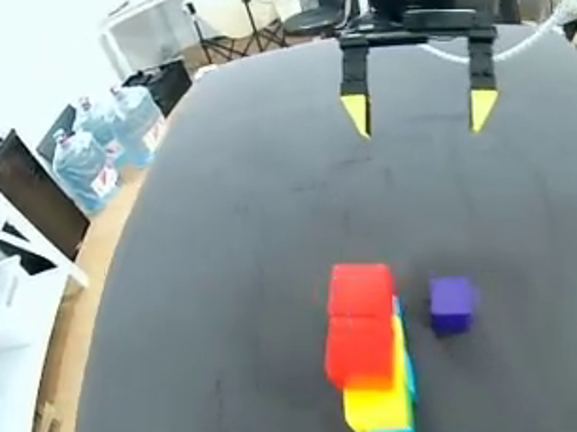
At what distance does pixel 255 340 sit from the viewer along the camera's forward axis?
1.099ft

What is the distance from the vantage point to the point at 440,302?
27.0 centimetres

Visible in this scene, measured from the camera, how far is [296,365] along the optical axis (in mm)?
307

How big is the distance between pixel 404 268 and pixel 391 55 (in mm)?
413

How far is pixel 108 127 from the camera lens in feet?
6.348

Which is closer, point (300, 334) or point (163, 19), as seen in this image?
point (300, 334)

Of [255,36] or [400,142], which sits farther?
[255,36]

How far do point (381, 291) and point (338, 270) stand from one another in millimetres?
28

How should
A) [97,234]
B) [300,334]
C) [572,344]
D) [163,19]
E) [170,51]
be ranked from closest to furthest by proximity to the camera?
[572,344] < [300,334] < [97,234] < [163,19] < [170,51]

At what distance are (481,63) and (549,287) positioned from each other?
0.202 meters

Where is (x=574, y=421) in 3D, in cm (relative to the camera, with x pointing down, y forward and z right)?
(14.1, 20.0, 20.1)

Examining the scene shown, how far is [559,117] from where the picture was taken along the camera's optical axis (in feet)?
1.345

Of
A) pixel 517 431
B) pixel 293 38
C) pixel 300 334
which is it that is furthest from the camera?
pixel 293 38

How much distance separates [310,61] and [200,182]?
29.8 cm

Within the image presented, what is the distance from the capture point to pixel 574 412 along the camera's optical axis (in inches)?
8.07

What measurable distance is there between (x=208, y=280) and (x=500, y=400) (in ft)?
0.966

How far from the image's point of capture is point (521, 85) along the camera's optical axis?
46.9 centimetres

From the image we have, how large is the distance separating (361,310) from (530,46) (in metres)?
0.608

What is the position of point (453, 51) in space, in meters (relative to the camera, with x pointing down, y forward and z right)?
(-0.279, 0.567, 0.240)

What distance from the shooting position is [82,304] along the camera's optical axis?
1630 millimetres

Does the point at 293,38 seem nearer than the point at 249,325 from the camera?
No

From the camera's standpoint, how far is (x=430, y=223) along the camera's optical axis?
0.357m

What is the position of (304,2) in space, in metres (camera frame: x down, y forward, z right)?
(-1.298, 2.171, 0.008)
